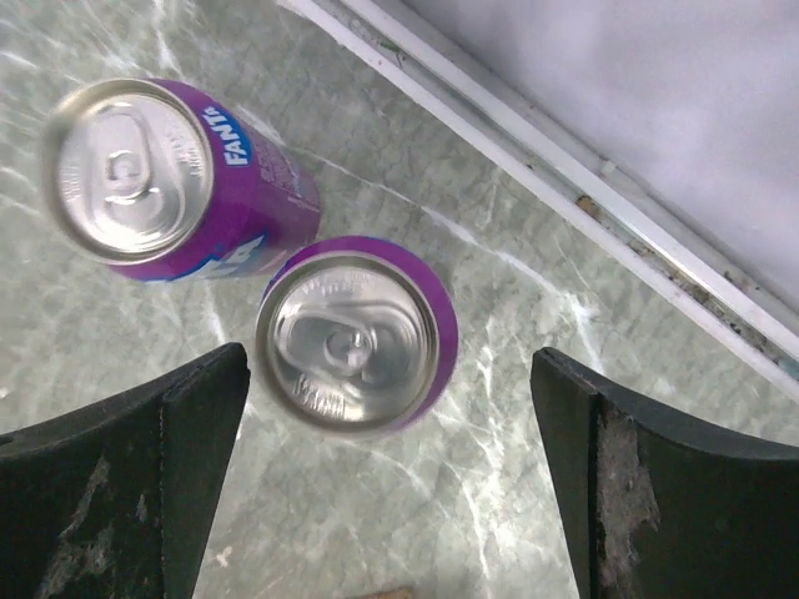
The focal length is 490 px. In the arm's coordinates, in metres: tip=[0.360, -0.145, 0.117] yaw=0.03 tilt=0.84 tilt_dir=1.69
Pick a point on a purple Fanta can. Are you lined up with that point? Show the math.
Purple Fanta can: pixel (167, 190)
Spot straight below the gripper: (398, 351)
Gap right in the picture ≈ -0.067 m
Gap up in the picture ≈ 0.047 m
Picture right, in the arm's axes = (cos(yaw), sin(yaw)) = (cos(0.03), sin(0.03)) = (1.000, 0.030)
Picture up, in the arm's axes = (-sin(yaw), cos(yaw)) = (-0.030, 1.000)
Move = gap right × picture right + gap up × picture up = -0.067 × (1.000, 0.030) + 0.047 × (-0.030, 1.000) = (-0.068, 0.045) m
New position = tip + move = (0.360, -0.145) + (-0.068, 0.045) = (0.292, -0.100) m
Length of the move = √((-0.068)² + 0.045²) = 0.082 m
Lined up (within 0.02 m)? 0.082 ≥ 0.02, so no
